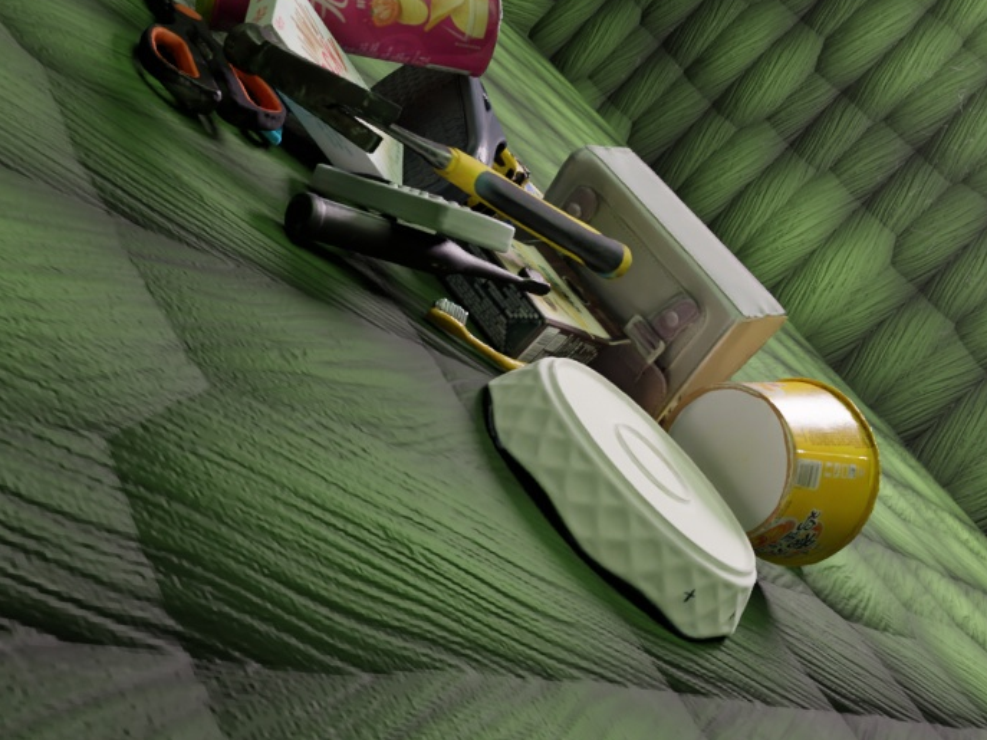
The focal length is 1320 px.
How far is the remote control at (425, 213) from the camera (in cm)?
80.6
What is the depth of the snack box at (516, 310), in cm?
94.6
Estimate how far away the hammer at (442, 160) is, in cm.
84.8
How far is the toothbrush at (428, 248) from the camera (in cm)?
80.7
